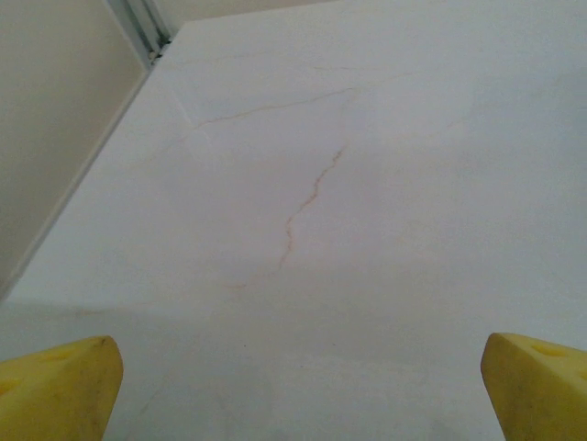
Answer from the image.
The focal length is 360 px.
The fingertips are 0.082 metres off the floor.
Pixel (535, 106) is 0.000 metres above the floor.
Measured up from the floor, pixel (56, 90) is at 0.027 metres.
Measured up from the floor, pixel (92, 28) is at 0.038 metres.
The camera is 0.177 metres above the floor.
